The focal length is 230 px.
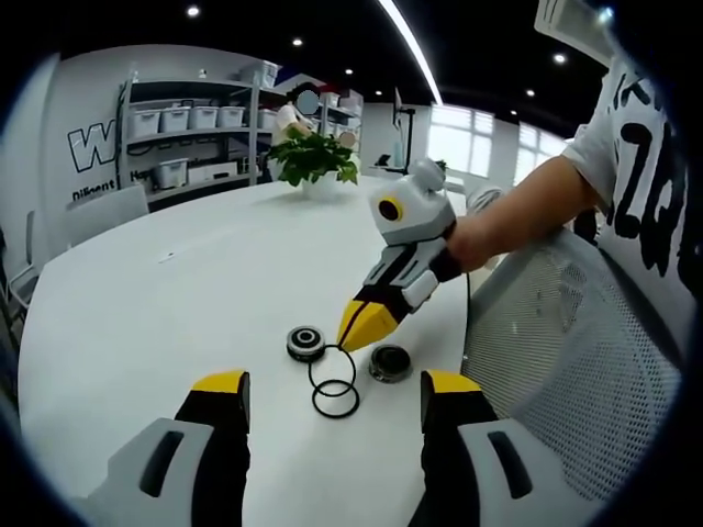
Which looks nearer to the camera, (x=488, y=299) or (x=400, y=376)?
(x=400, y=376)

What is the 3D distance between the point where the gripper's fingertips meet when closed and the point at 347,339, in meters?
0.07

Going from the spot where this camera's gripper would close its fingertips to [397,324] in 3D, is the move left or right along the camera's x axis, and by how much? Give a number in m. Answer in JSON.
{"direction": "right", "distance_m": 0.039}

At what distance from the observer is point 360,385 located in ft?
0.70

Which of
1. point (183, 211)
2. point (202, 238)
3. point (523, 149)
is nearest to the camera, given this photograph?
point (202, 238)

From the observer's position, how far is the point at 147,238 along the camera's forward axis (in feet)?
1.67

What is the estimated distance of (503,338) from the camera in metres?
0.24

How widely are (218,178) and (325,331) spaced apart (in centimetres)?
246.5

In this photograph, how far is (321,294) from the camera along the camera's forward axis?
0.35 meters

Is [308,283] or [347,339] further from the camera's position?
[308,283]

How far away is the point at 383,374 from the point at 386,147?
5.56 meters

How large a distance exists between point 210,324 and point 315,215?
52.3 centimetres

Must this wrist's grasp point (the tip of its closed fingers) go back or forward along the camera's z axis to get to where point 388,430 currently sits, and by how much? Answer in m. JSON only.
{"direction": "forward", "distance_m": 0.052}

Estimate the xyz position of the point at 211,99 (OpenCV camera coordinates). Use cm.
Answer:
(-156.7, -196.9, 184.9)

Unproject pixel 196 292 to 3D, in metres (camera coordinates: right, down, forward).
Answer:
(-0.242, 0.041, 0.321)

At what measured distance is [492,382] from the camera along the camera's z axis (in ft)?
0.67

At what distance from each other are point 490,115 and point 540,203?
5717mm

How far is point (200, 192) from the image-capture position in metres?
2.20

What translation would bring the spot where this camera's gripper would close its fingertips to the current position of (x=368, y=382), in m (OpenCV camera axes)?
(0.020, 0.058, 0.100)

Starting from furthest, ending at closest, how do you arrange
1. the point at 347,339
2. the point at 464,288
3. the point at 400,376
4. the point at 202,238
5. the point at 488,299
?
the point at 202,238 → the point at 464,288 → the point at 488,299 → the point at 400,376 → the point at 347,339

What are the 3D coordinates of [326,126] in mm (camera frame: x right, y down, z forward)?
(-301, -2275, 3272)

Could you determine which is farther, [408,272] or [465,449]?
[408,272]

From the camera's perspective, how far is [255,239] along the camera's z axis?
52.2 cm

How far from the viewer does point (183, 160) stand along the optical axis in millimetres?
1672

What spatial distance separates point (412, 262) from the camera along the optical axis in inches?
8.11

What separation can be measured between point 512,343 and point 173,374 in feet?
1.29

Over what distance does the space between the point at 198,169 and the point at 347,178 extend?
2.01 meters
